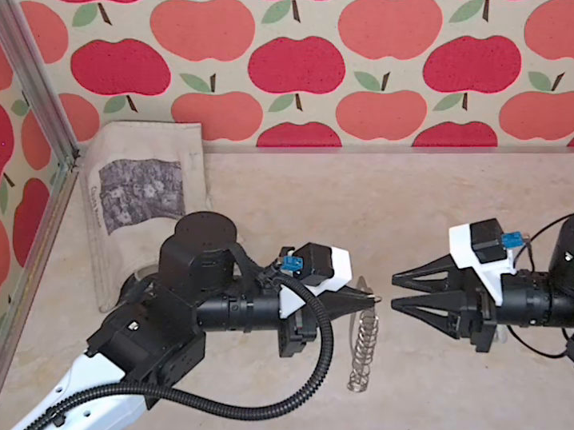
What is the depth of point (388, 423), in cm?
88.0
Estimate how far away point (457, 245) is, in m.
0.540
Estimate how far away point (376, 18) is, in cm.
105.4
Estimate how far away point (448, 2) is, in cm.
103.3
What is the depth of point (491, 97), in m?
1.180
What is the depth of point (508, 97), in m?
1.187
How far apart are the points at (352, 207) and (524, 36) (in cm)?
45.4
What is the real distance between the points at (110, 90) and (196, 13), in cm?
26.4
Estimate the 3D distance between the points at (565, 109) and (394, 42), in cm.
39.9
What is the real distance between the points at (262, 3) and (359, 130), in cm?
34.4
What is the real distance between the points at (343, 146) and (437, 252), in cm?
33.5
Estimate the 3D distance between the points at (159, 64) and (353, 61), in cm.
37.5
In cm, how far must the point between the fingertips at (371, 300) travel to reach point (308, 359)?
34.4
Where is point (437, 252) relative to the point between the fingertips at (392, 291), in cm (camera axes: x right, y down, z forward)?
14.2, -0.6, 45.3
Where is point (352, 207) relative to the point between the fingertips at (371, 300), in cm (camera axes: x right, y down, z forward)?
1.2, -10.0, 52.6
